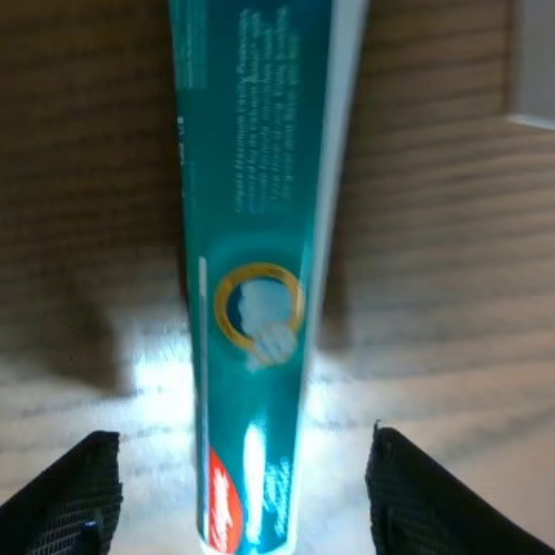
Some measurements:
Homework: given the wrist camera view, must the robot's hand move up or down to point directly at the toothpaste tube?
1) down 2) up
2) up
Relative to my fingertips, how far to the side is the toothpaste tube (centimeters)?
Right: 0.5 centimetres
